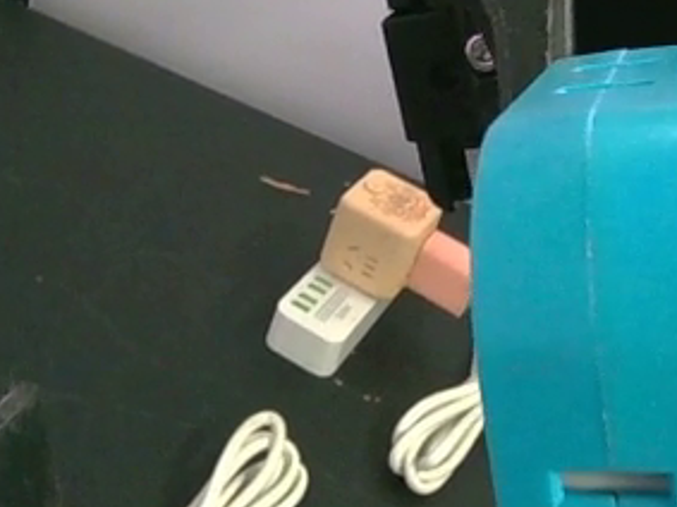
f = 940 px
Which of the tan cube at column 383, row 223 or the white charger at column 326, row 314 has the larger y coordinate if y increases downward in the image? the white charger
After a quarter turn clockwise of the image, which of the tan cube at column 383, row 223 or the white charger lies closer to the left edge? the white charger
